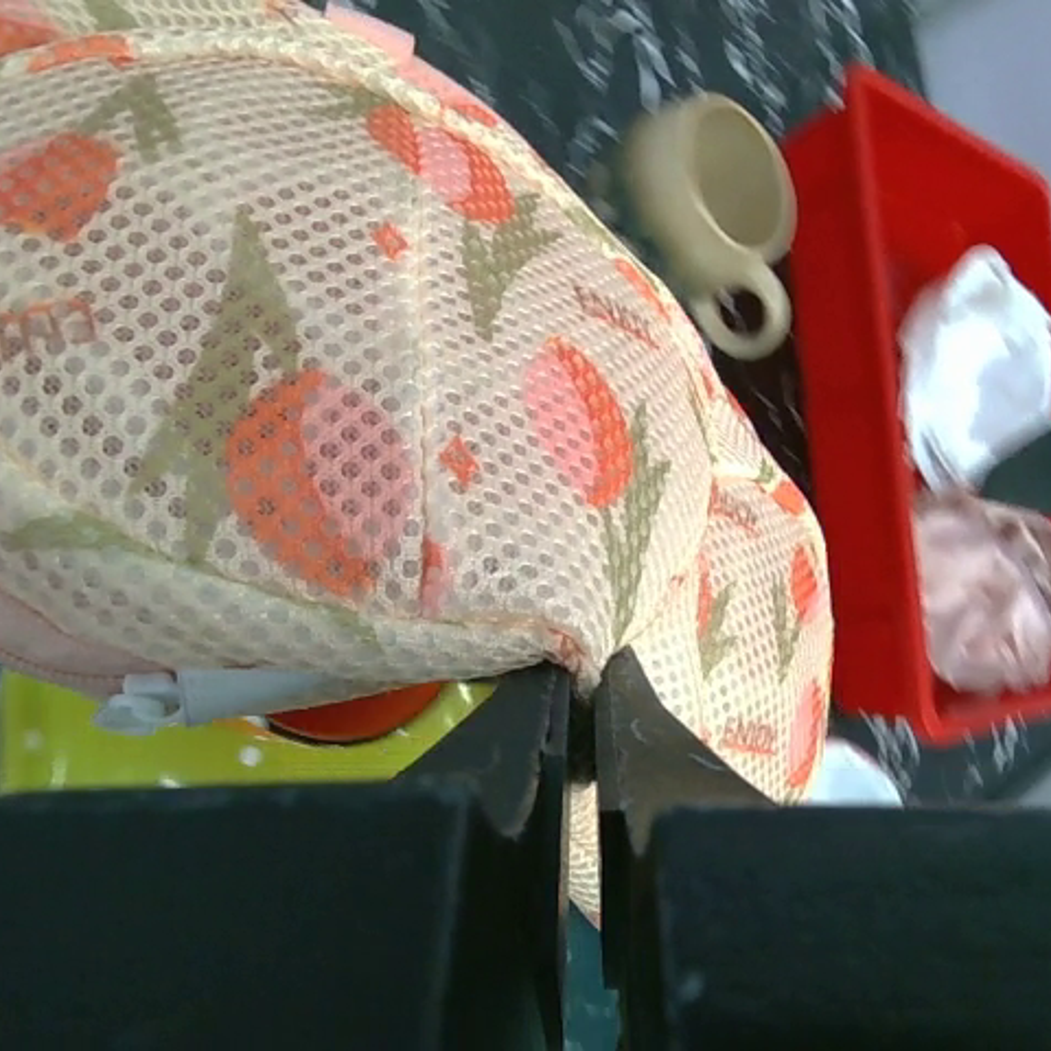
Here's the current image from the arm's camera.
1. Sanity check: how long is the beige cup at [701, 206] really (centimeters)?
13.2 centimeters
